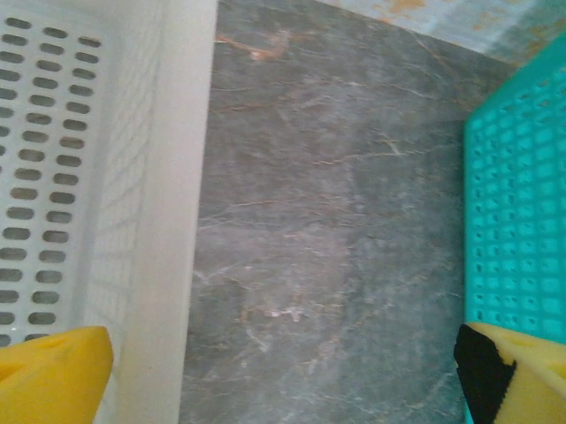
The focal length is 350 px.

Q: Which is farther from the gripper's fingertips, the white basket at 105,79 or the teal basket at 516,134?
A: the teal basket
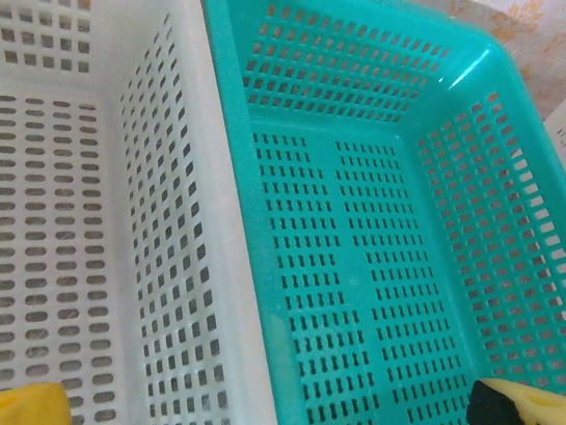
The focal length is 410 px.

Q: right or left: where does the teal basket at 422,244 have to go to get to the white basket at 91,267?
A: left
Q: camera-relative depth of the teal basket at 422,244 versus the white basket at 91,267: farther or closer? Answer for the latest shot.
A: farther
